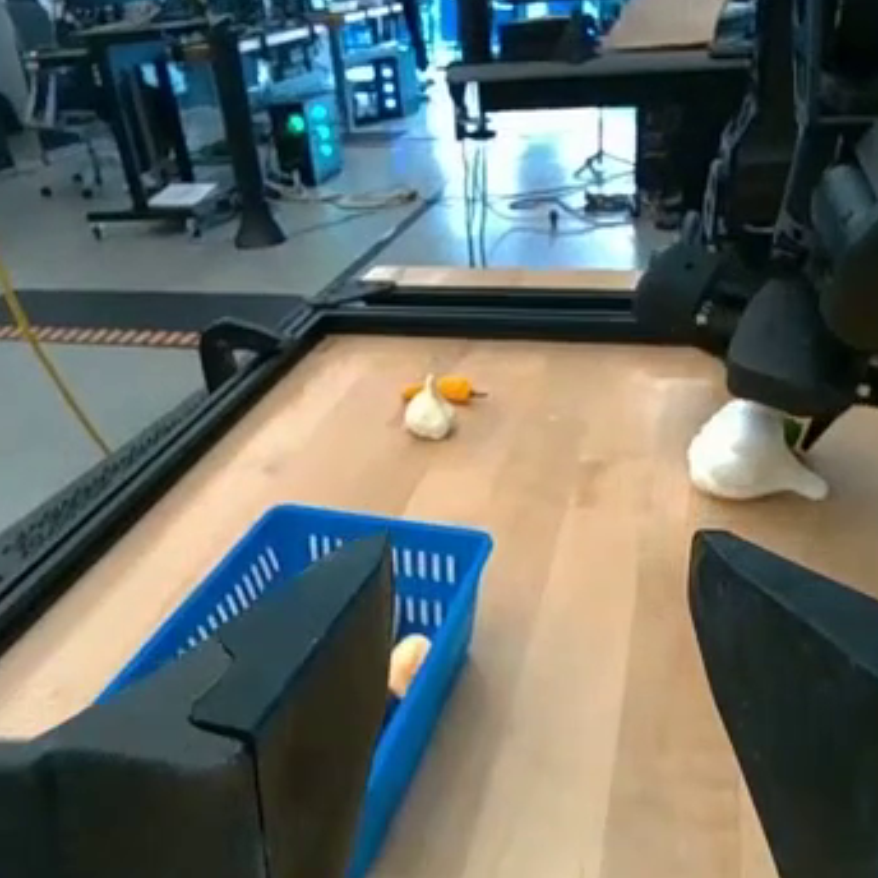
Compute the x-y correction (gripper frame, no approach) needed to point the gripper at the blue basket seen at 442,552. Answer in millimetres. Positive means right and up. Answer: (-25, -121)
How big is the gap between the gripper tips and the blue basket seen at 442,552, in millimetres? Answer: 267
